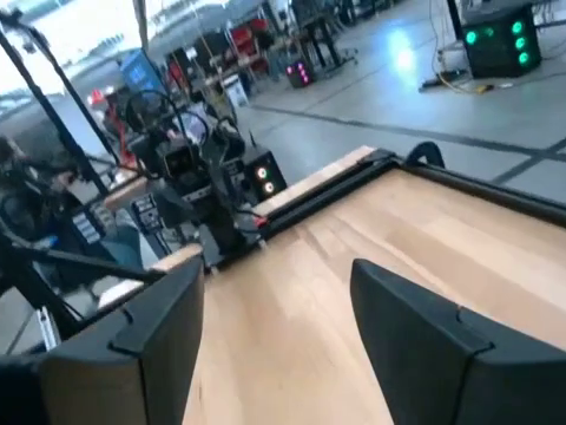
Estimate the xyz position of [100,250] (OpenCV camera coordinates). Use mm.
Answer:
(-1002, 210, 2022)

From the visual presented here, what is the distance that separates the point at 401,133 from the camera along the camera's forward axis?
127.30 inches

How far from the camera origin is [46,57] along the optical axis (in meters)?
2.615

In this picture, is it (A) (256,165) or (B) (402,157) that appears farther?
(A) (256,165)

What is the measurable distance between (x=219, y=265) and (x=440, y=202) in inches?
15.86

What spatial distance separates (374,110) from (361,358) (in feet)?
12.734

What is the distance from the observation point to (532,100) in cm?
276.5

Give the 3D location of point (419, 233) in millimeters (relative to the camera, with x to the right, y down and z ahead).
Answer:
(198, 30, 585)

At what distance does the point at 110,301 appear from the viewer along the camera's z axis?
0.813m

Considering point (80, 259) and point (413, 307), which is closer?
point (413, 307)

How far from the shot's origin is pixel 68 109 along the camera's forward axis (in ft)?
8.366

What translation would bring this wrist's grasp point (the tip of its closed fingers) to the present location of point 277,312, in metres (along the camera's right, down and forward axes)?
(-0.009, 0.127, 0.453)

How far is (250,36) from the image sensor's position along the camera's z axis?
521.7 centimetres

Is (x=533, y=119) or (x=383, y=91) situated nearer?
(x=533, y=119)

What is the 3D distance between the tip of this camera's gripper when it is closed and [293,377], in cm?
38.1

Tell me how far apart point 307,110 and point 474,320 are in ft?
16.886

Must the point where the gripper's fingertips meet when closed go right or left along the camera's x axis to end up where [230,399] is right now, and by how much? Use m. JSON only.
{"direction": "left", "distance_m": 0.064}

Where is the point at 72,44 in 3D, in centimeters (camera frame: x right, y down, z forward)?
(-247.3, -198.0, 426.0)

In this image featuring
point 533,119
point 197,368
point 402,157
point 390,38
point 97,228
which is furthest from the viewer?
point 390,38

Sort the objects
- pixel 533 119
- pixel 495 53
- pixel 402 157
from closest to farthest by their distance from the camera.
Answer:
pixel 402 157 → pixel 533 119 → pixel 495 53

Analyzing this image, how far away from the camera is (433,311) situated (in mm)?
77

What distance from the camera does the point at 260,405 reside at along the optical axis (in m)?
0.433

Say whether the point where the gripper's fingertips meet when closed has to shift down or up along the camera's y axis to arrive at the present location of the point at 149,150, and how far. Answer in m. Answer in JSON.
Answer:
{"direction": "up", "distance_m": 0.115}

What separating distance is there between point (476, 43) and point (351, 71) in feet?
7.831

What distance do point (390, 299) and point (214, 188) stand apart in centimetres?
50.1

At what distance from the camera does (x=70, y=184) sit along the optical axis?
1.995 m

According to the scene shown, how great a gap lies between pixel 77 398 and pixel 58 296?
0.785 meters
